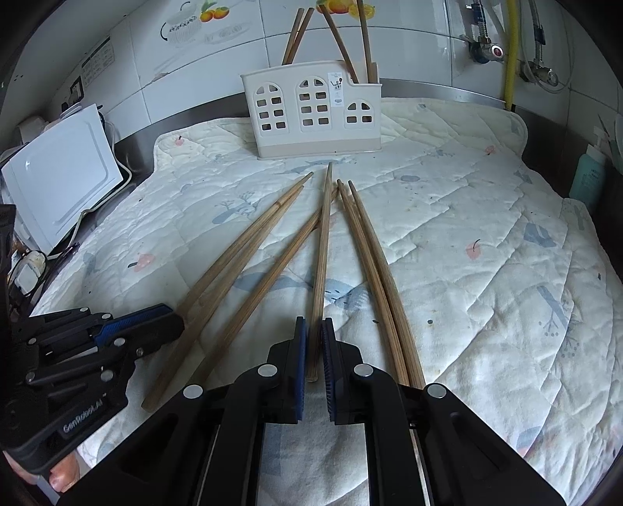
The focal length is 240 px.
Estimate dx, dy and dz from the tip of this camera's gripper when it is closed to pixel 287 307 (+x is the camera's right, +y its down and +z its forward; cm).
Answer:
(-1.5, -1.1, 1.3)

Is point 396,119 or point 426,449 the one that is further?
point 396,119

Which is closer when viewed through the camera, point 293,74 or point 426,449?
point 426,449

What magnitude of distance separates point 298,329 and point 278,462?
0.07 m

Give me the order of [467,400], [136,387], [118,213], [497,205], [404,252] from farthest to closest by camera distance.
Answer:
[118,213] → [497,205] → [404,252] → [136,387] → [467,400]

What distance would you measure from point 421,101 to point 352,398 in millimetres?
426

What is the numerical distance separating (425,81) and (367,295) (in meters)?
0.41

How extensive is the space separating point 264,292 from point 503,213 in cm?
24.0

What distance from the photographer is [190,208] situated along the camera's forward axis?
0.26 meters

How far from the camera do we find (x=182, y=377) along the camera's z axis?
11.3cm

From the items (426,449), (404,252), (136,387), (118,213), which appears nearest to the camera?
(426,449)

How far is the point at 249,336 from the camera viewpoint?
5.15 inches

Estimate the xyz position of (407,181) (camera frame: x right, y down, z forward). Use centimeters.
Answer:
(10.8, -9.4, 24.3)

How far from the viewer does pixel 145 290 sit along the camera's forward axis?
167 mm

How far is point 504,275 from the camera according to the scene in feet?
0.43

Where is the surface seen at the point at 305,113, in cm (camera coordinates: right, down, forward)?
(-0.7, -20.8, 28.3)

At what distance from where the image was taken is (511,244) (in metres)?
0.15

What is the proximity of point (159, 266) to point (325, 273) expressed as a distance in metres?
0.15

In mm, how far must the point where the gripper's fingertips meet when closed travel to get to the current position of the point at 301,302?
21

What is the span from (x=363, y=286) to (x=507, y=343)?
10.0 centimetres

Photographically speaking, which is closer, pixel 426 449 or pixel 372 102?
pixel 426 449

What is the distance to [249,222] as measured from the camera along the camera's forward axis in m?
0.21

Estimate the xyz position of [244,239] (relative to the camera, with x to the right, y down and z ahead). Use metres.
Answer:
(-0.054, -0.021, 0.190)

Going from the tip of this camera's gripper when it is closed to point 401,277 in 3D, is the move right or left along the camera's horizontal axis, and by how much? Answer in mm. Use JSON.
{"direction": "right", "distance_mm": 57}

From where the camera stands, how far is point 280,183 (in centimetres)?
26.6

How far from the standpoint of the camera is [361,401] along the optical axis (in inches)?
2.73

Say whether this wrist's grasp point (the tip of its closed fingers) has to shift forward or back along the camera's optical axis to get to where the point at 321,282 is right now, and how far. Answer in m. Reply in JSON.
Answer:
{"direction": "forward", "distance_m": 0.019}
